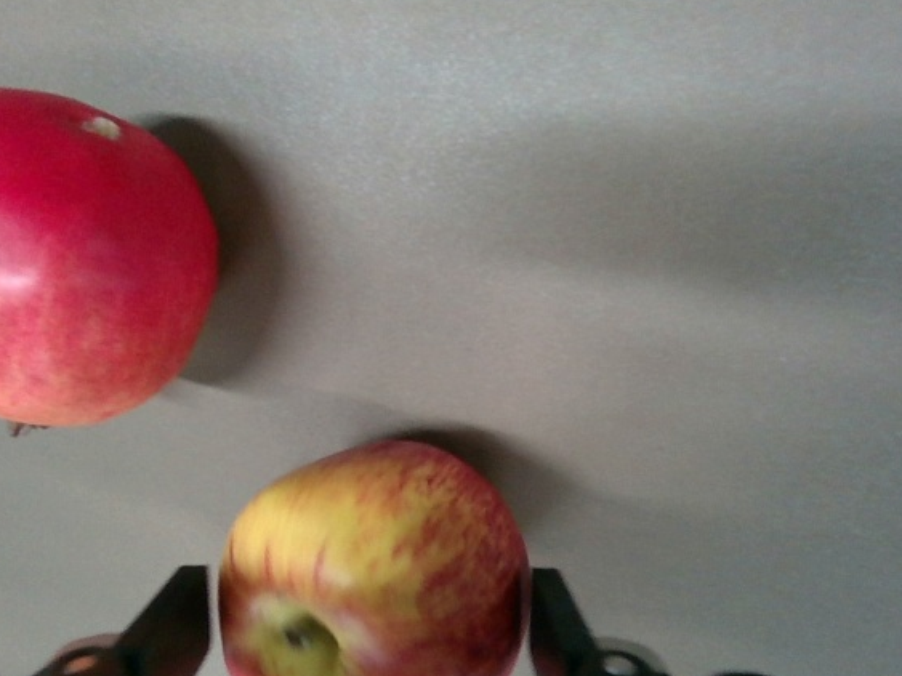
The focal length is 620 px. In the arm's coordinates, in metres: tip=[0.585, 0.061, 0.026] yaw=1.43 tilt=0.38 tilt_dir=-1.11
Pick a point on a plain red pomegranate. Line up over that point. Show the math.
Plain red pomegranate: pixel (42, 255)
Spot straight below the gripper: (368, 608)
Error right in the image ≈ -0.050 m
Error up in the image ≈ 0.096 m
Image right, in the arm's axes = (cos(yaw), sin(yaw)) = (cos(1.43), sin(1.43)) = (0.140, 0.990)
Image up, in the arm's axes = (-sin(yaw), cos(yaw)) = (-0.990, 0.140)
Move = error right × image right + error up × image up = -0.050 × (0.140, 0.990) + 0.096 × (-0.990, 0.140) = (-0.102, -0.036) m
New position = tip + move = (0.585, 0.061) + (-0.102, -0.036) = (0.483, 0.025) m
Length of the move = √((-0.102)² + (-0.036)²) = 0.108 m
Lined up before moving (within 0.02 m)? 0.108 ≥ 0.02, so no
